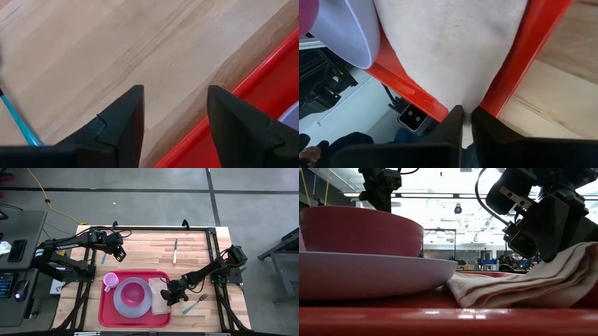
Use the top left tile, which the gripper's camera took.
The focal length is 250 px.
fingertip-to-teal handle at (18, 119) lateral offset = Left by 16.9 centimetres
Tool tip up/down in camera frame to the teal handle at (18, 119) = Down
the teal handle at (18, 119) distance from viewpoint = 28.4 centimetres
